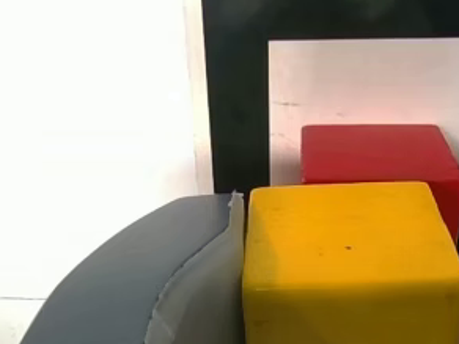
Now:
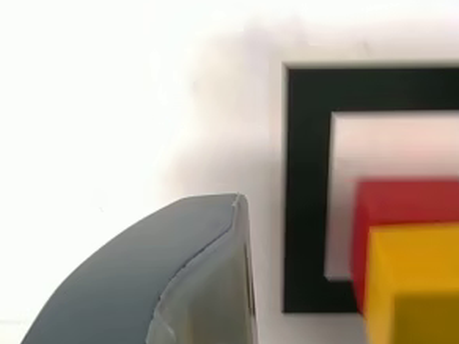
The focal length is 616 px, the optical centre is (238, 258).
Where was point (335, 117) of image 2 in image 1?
[273, 47]
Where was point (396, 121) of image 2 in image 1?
[352, 52]
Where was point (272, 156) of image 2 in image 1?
[197, 101]
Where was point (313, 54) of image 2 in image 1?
out of view
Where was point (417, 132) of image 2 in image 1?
[380, 66]
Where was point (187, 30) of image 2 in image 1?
out of view
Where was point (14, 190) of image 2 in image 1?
out of view
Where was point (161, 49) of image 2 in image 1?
out of view
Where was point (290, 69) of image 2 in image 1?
out of view
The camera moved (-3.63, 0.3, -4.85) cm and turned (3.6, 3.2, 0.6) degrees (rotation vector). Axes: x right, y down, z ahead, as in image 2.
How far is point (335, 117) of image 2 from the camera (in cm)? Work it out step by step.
Same point in image 1: (273, 47)
Lens distortion: small
Without the rotation = (273, 47) rotated by (-3.6, -3.2, -0.6) degrees = (236, 90)
Parallax in x = 236 - 335 = -99 px
Pixels from centre = 236 - 238 = -2 px
Depth = (focal length × move right - pixels from centre × move ahead) / parallax = (616 × (-3.63) - (-2) × (-4.85)) / (-99) = (-2236.08 - 9.7) / (-99) = -2245.78 / (-99) = 22.7 cm
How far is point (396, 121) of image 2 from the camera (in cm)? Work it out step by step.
Same point in image 1: (352, 52)
Lens distortion: small
Without the rotation = (352, 52) rotated by (-3.6, -3.2, -0.6) degrees = (313, 95)
Parallax in x = 313 - 396 = -83 px
Pixels from centre = 313 - 238 = 75 px
Depth = (focal length × move right - pixels from centre × move ahead) / parallax = (616 × (-3.63) - 75 × (-4.85)) / (-83) = (-2236.08 - (-363.75)) / (-83) = -1872.33 / (-83) = 22.6 cm
